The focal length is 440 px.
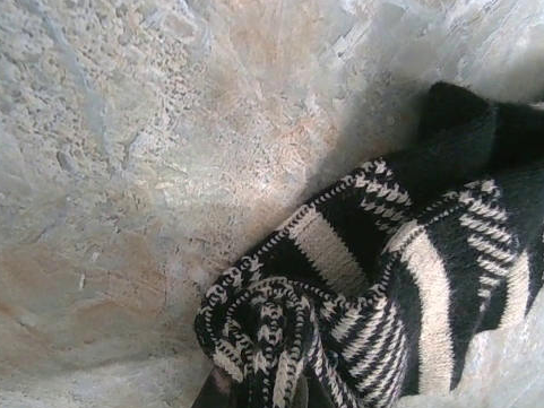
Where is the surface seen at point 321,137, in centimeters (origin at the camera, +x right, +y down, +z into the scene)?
(1.1, -1.4, 9.7)

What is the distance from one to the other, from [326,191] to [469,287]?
4.6 cm

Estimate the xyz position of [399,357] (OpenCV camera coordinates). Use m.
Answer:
(0.030, 0.036, 0.104)

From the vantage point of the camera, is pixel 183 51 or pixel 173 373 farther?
pixel 173 373

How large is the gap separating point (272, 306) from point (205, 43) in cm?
5.0

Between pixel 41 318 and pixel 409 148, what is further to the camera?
pixel 409 148

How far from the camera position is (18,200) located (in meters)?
0.07

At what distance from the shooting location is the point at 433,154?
101mm

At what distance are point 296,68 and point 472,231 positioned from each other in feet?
0.17

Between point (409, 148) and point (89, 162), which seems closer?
point (89, 162)

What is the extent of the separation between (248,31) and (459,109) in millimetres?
55

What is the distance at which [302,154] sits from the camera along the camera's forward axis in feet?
0.31

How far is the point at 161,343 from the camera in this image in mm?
95

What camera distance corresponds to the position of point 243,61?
8.1cm

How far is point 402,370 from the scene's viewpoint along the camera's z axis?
0.11 m

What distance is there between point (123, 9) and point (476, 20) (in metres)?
0.08

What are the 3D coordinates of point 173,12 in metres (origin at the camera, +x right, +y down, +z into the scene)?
(-0.016, -0.030, 0.071)

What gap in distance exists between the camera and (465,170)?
10.6cm

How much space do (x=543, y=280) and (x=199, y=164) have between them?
136 millimetres

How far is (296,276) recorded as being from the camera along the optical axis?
10.0cm

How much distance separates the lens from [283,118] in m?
0.09
